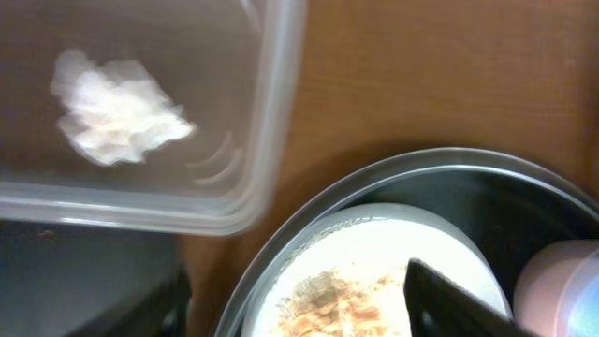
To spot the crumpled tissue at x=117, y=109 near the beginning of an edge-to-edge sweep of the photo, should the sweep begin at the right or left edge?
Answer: Left.
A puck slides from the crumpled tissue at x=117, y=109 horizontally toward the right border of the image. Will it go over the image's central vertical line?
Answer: Yes.
